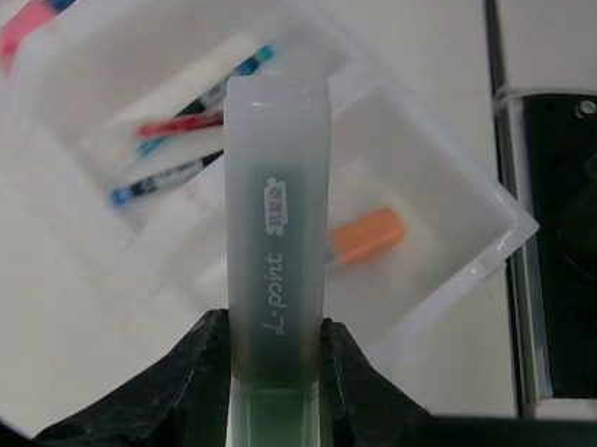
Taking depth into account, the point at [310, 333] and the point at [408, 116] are 19.7 cm apart.
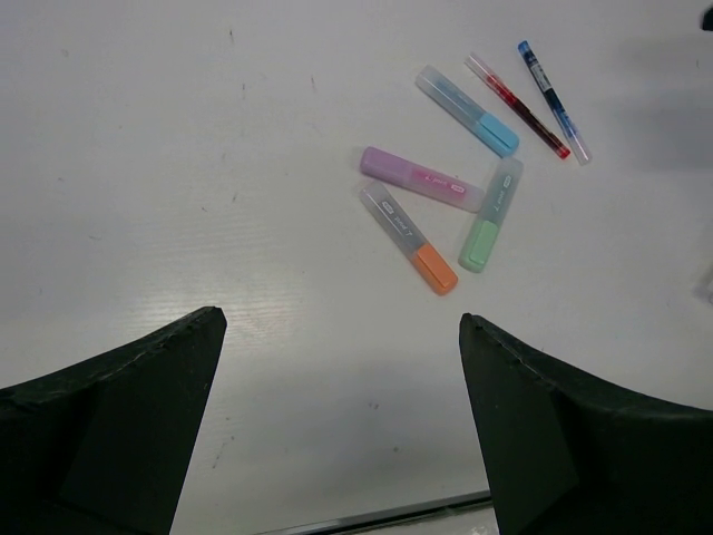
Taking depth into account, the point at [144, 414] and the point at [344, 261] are 28.9 cm apart.
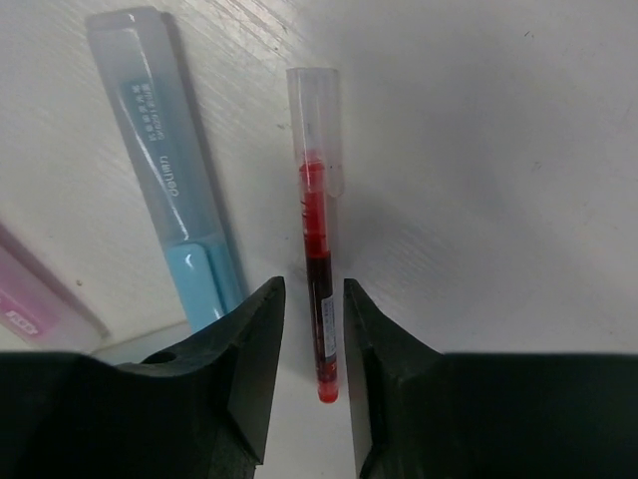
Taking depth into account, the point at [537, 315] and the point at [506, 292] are 1.9 cm apart.
